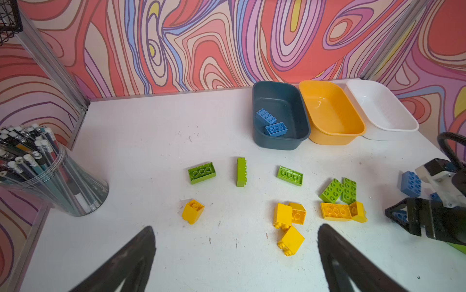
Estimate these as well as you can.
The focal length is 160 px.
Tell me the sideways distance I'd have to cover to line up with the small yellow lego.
left 84 millimetres
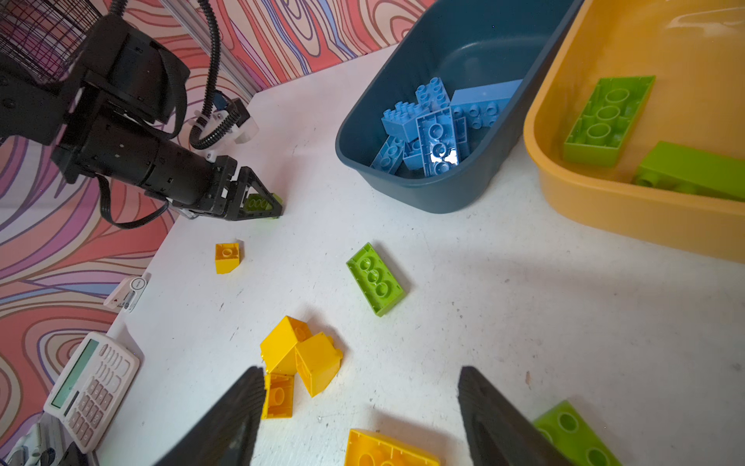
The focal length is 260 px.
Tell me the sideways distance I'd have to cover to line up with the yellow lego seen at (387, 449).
right 22 millimetres
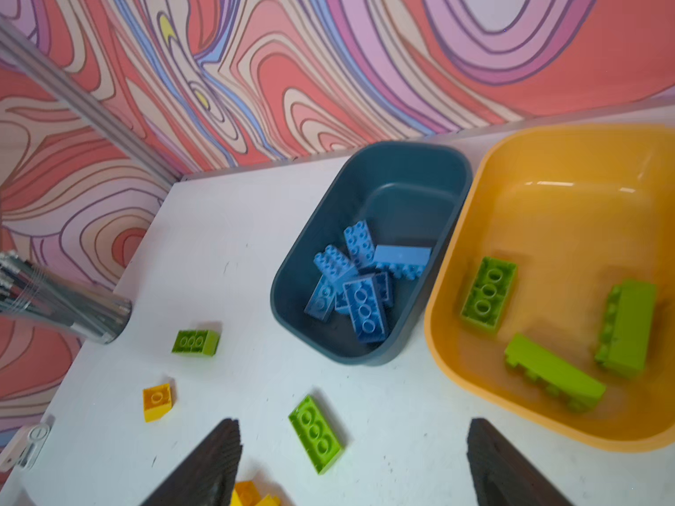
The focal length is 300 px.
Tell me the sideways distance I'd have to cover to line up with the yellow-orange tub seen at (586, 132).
right 220 millimetres
